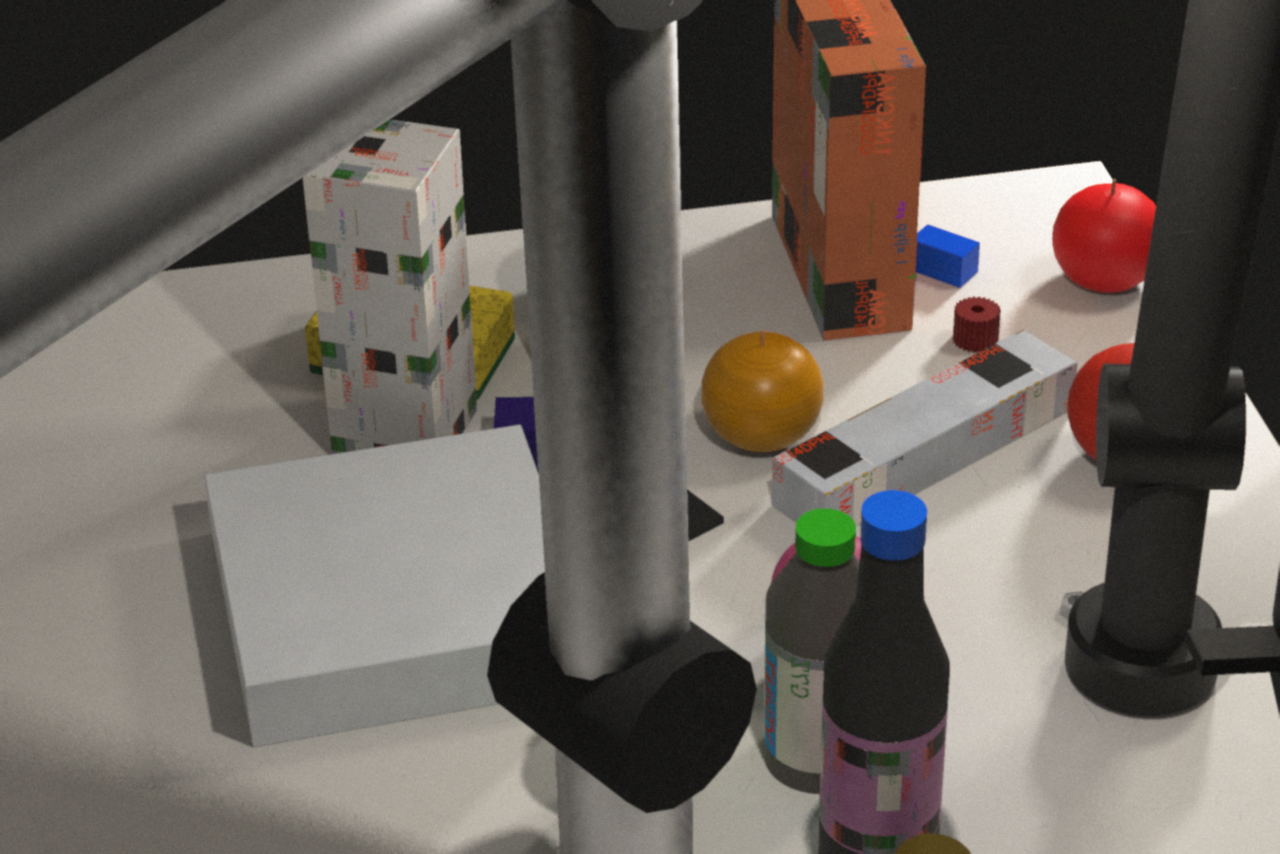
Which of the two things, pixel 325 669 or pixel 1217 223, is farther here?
pixel 325 669

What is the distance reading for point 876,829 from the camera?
4.411 feet

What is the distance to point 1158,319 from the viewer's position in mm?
1335

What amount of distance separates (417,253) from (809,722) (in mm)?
363

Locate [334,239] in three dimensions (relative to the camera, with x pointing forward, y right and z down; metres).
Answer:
(1.586, -0.174, -0.107)

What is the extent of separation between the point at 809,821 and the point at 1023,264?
54.3 centimetres

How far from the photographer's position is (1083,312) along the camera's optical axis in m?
1.798

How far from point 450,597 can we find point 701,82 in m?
2.470

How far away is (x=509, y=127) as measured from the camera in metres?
3.814

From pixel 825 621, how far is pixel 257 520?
36.2cm

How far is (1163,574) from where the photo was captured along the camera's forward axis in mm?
1449

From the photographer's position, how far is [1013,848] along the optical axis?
141.3 centimetres

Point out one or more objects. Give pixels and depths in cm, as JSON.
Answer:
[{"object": "gear", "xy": [976, 324], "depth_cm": 175.0}]

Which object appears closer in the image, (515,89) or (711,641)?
(515,89)

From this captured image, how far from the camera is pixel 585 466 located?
3.708 feet

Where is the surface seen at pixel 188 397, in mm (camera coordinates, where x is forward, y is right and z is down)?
(1739, -282, -18)

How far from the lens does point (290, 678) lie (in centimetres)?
146.1

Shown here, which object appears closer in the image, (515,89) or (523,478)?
(515,89)
